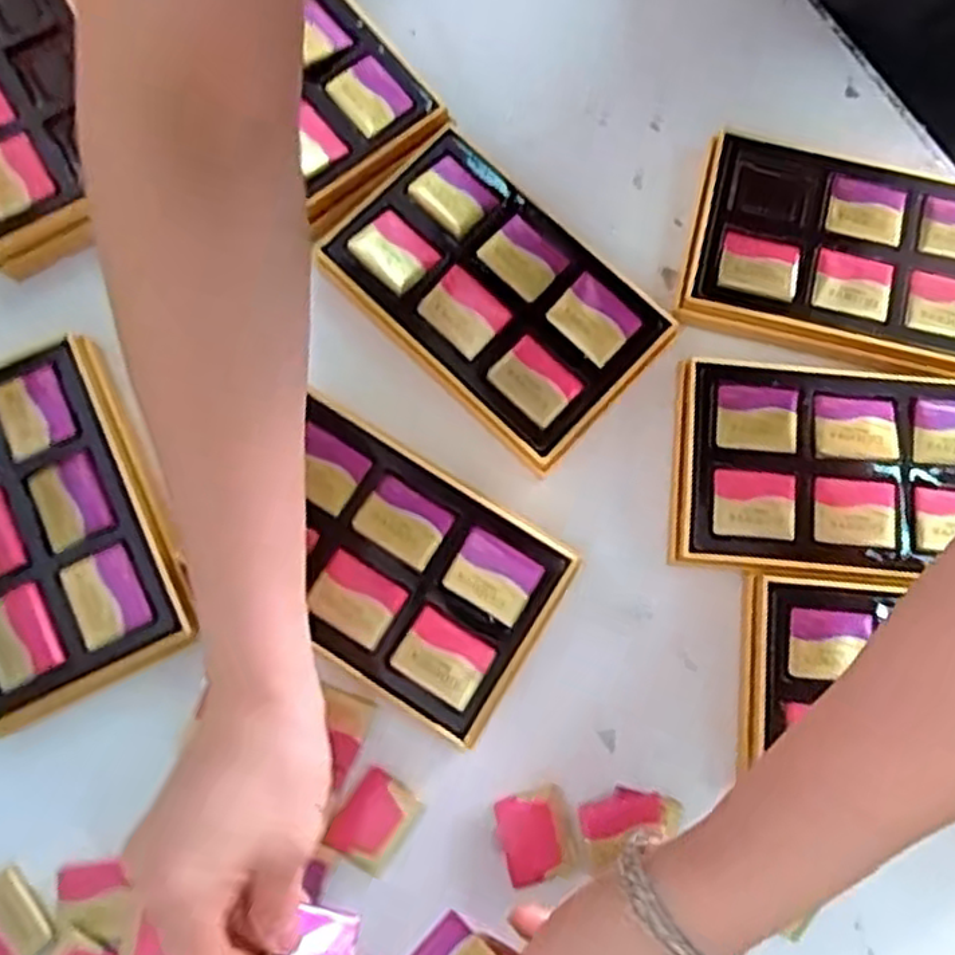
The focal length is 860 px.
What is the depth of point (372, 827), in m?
0.40
